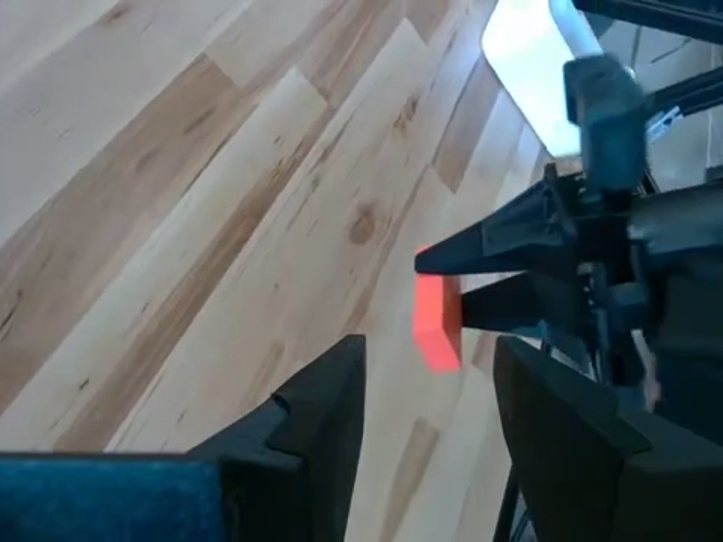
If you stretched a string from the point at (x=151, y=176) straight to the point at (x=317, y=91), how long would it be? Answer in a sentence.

Going straight from the point at (x=151, y=176) to the point at (x=317, y=91) covers 142 millimetres.

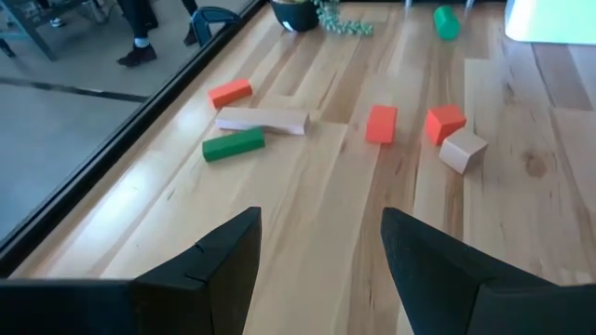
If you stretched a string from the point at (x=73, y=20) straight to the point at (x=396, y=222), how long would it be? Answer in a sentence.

Going straight from the point at (x=73, y=20) to the point at (x=396, y=222) covers 4473 millimetres.

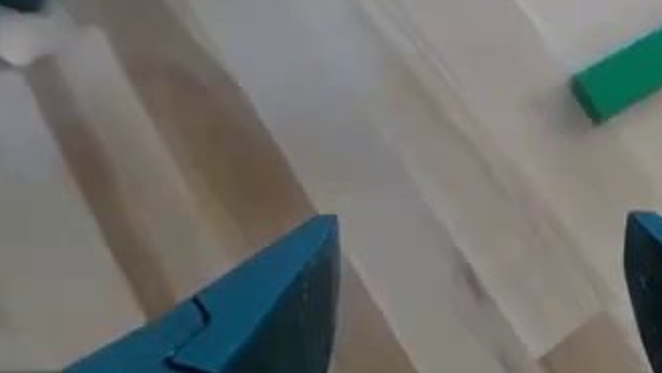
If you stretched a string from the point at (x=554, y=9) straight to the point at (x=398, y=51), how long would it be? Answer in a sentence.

Going straight from the point at (x=554, y=9) to the point at (x=398, y=51) covers 80 millimetres.

